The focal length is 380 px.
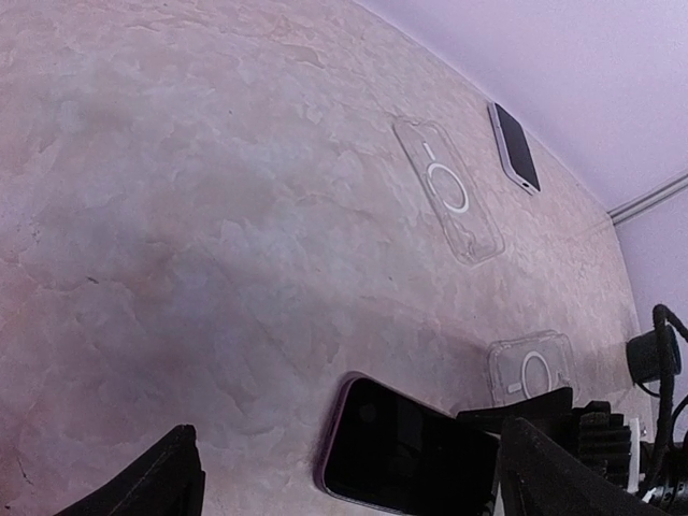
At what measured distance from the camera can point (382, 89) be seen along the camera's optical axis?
35.7cm

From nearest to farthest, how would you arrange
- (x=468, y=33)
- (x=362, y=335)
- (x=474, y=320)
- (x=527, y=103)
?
(x=362, y=335) < (x=474, y=320) < (x=468, y=33) < (x=527, y=103)

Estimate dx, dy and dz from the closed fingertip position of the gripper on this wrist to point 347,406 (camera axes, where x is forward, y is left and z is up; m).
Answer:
(0.105, 0.000, -0.031)

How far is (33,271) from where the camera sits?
13.7 cm

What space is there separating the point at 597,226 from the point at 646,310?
9.99 inches

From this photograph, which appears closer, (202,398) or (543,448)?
(543,448)

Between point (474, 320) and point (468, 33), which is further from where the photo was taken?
point (468, 33)

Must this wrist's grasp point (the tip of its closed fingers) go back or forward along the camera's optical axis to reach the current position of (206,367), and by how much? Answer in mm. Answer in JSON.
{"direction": "forward", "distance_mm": 76}

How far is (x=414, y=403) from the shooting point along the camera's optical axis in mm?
223

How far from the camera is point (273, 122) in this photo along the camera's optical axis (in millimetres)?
257

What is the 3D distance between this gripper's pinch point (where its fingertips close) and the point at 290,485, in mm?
102

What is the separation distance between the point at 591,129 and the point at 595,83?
110 millimetres

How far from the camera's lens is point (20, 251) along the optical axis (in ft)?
0.44

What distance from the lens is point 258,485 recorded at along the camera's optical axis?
159mm

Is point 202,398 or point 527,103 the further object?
point 527,103

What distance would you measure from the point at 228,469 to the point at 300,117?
239 mm

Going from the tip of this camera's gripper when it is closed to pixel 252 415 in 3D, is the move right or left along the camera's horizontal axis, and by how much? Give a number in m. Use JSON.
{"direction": "left", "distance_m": 0.047}

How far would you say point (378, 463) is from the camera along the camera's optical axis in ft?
0.63

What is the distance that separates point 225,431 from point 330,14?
1.374 ft

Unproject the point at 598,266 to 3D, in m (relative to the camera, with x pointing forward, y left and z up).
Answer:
(0.546, -0.428, -0.012)

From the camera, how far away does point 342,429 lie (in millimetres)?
191

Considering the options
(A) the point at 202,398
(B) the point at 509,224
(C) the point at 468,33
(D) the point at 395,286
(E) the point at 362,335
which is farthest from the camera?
(C) the point at 468,33

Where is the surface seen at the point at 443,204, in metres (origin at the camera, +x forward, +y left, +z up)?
(0.331, -0.088, 0.048)

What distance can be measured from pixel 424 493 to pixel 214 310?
0.17 metres

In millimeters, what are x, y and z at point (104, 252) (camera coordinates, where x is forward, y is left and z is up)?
(161, 118, 3)

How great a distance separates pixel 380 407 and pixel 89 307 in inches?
6.47

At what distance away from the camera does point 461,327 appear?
0.929 feet
